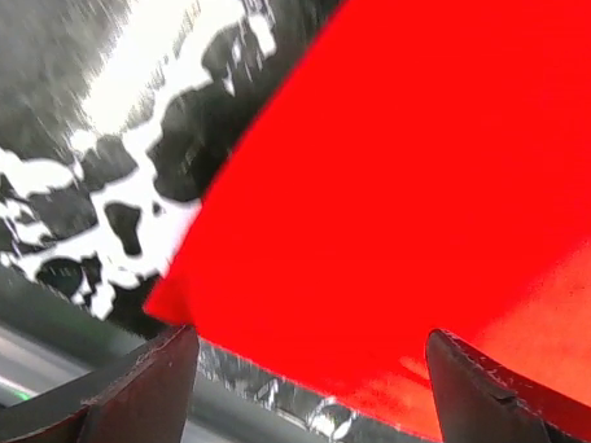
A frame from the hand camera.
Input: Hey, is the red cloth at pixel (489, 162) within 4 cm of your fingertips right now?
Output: no
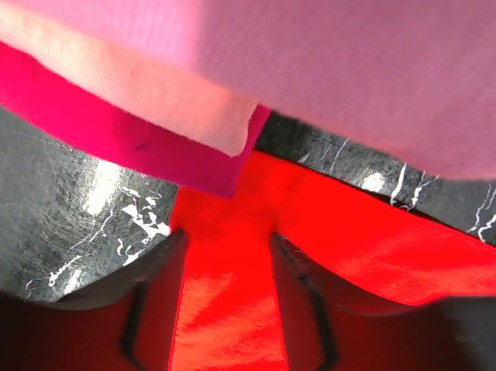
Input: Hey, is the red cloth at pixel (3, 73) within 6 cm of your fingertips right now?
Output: no
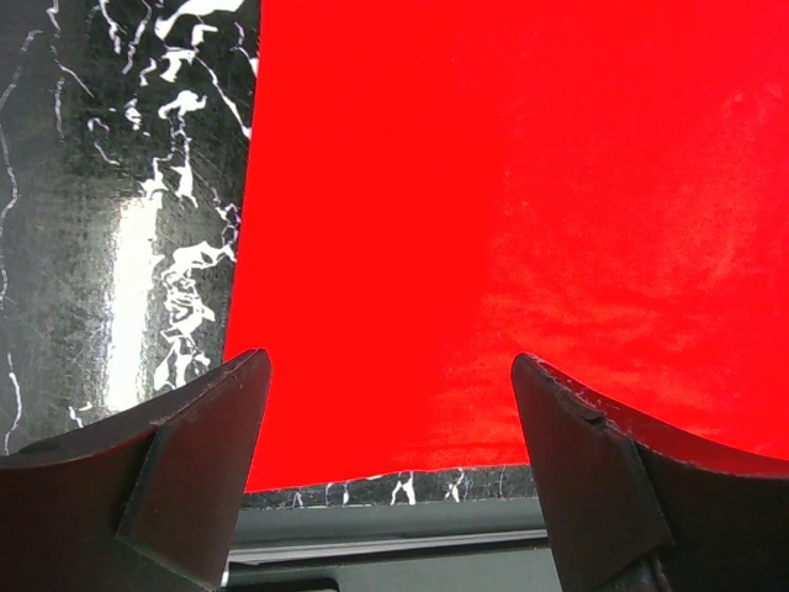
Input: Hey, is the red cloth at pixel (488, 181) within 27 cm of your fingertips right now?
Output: yes
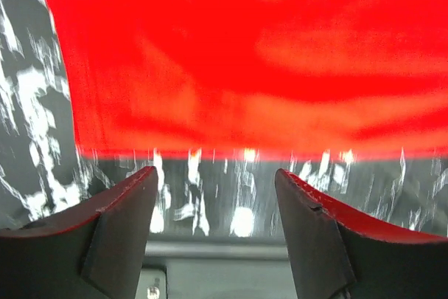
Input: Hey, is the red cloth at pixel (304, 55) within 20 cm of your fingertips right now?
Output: yes
